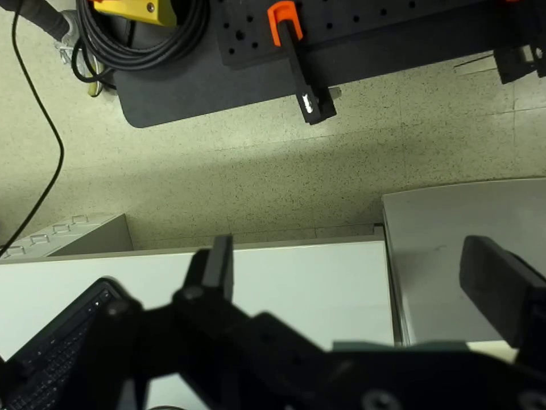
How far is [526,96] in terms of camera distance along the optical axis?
1251 millimetres

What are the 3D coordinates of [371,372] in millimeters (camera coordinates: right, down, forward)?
(19, 33, 82)

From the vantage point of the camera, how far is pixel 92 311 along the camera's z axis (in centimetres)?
84.0

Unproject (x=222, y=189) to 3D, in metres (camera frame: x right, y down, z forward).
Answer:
(-0.195, -0.058, 1.594)

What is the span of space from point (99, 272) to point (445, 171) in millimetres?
1082

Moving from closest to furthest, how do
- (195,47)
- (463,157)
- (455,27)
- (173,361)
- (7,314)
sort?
1. (173,361)
2. (455,27)
3. (195,47)
4. (7,314)
5. (463,157)

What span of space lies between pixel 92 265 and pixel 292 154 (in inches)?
32.95

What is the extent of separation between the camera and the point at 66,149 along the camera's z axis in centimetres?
172.3

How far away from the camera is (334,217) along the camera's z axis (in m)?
1.509

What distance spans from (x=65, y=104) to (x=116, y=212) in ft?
1.552

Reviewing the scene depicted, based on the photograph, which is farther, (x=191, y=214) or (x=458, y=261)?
(x=191, y=214)

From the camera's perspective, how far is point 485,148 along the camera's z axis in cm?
131.6

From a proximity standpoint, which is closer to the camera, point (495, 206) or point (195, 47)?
point (195, 47)

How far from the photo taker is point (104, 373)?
8.5cm

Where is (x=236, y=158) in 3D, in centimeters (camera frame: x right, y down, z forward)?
(-13.4, -17.2, 154.4)

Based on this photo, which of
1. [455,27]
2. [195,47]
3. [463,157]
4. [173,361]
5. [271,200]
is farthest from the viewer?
[271,200]

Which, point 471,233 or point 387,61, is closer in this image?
point 387,61

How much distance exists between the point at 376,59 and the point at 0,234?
6.889ft

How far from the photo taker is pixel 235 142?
1.527 meters

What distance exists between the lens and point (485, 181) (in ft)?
4.330

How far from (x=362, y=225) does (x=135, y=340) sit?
1.440 meters

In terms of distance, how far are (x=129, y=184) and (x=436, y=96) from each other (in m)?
1.184

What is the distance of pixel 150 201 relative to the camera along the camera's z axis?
1.686 m
